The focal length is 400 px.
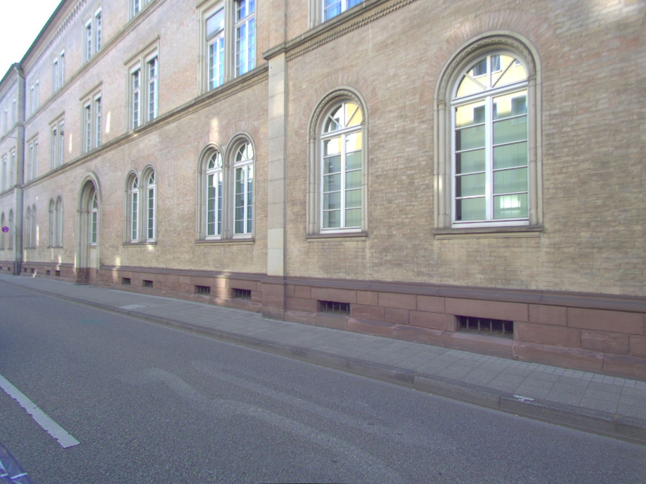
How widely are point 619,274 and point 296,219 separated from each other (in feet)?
18.2

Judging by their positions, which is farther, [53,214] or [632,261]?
[53,214]

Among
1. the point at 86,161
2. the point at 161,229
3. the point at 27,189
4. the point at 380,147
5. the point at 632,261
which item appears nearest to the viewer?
the point at 632,261

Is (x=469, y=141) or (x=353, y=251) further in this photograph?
(x=353, y=251)

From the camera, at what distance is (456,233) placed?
630 centimetres

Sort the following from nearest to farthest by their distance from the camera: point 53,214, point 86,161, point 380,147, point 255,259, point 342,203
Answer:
1. point 380,147
2. point 342,203
3. point 255,259
4. point 86,161
5. point 53,214

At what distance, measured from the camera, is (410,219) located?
269 inches

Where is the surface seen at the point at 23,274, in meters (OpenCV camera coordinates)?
(-19.92, 2.07, 25.95)

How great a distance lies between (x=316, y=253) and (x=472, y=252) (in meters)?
3.13

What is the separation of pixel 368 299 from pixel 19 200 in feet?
95.9

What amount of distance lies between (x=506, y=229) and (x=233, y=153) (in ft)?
24.9

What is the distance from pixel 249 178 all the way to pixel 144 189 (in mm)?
5970

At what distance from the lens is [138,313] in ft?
33.1

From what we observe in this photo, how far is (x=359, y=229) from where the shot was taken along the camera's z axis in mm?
7860

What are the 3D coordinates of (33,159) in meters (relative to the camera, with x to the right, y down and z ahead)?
(-18.76, -5.22, 25.30)

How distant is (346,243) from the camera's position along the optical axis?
25.4 feet

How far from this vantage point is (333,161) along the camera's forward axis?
29.2 ft

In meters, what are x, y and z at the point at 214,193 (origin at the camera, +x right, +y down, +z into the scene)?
(-3.14, -1.37, 11.55)

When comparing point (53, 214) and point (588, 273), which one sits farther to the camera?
point (53, 214)

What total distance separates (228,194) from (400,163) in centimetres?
558

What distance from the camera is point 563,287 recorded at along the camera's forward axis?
539 cm

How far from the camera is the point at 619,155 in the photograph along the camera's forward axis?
16.4 feet

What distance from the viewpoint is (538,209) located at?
5578 mm
